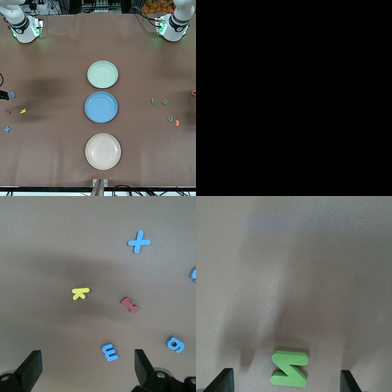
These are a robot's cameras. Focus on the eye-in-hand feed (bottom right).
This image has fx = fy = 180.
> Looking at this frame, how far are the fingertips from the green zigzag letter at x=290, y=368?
That's about 12 mm.
